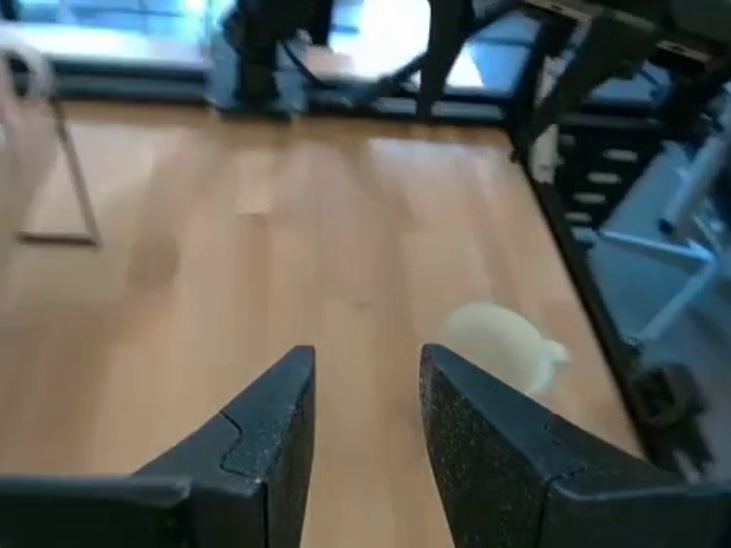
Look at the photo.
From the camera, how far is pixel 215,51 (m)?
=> Somewhere near 0.750m.
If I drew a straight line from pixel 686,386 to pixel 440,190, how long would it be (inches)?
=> Best guess: 13.3in.
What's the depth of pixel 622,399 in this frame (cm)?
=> It's roughly 54.0cm from the lens.
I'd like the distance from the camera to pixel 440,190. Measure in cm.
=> It's about 69.1cm away.
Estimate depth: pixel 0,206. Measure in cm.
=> 35.9cm from the camera.
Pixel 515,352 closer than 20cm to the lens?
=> no
